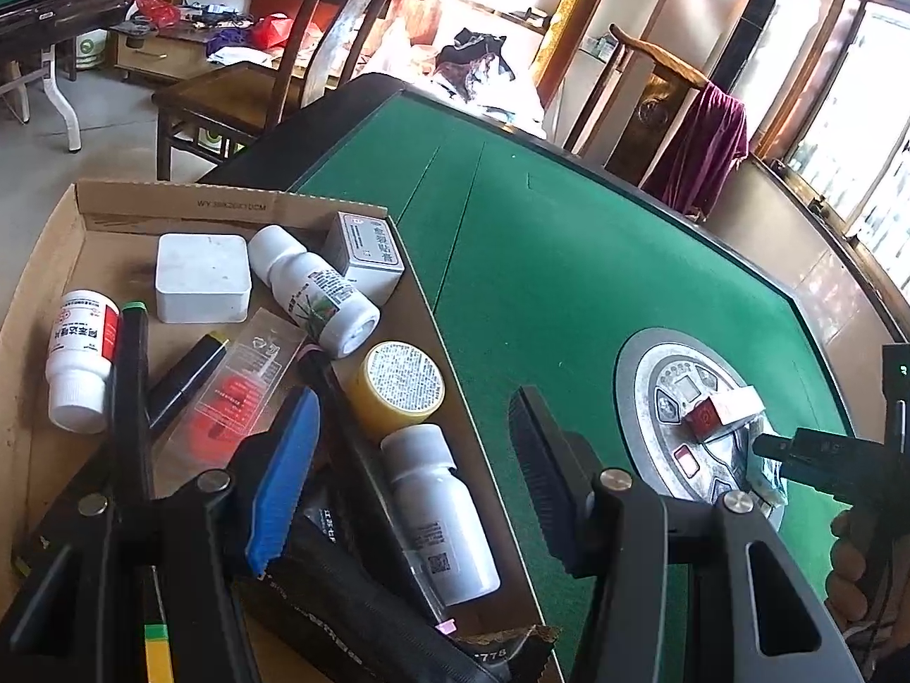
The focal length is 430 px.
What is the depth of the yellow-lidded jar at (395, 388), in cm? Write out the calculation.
Actual size ~ 4.0 cm
Opposite edges: (374, 346), (413, 424)
Apparent size = sqrt((413 - 374)**2 + (424 - 346)**2) = 87 px
Depth = focal length * actual size / apparent size = 430 * 4.0 / 87 = 19.8 cm
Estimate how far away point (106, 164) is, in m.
1.384
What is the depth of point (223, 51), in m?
1.524
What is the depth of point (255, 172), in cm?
33.1
